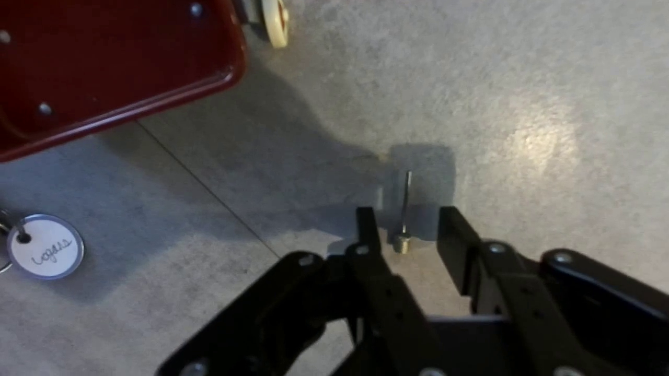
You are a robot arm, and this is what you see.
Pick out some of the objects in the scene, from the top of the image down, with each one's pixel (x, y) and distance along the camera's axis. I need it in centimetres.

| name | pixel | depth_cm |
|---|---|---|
| red toy wagon | [71, 70] | 13.0 |
| metal inflation needle | [401, 241] | 17.8 |
| round white key tag | [53, 248] | 18.2 |

